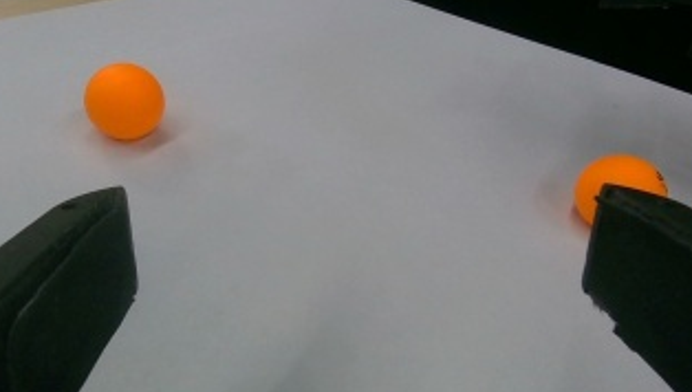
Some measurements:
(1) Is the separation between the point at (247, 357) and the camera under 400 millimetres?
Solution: Yes.
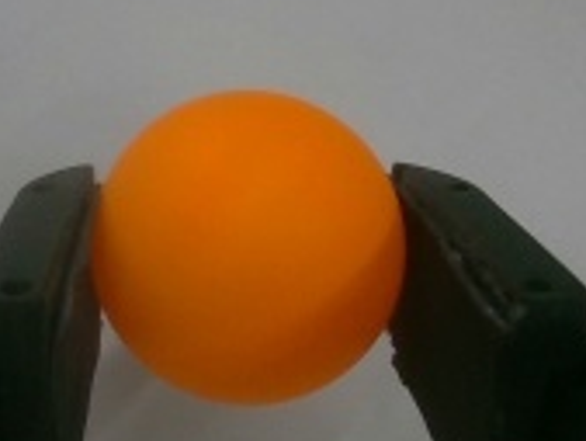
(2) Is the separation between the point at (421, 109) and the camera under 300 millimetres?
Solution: Yes.
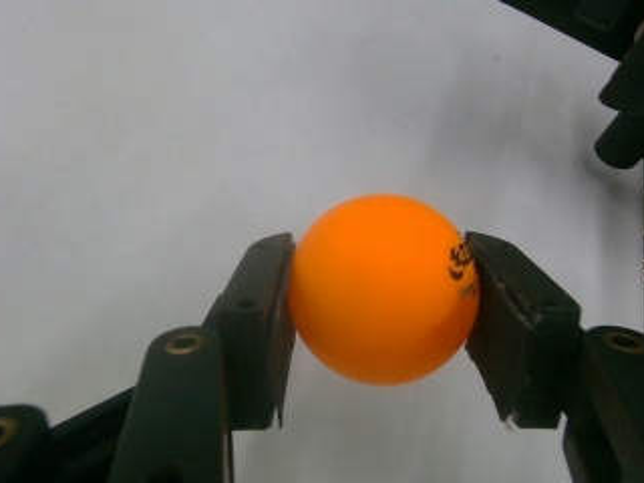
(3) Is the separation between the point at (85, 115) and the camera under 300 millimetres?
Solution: Yes.
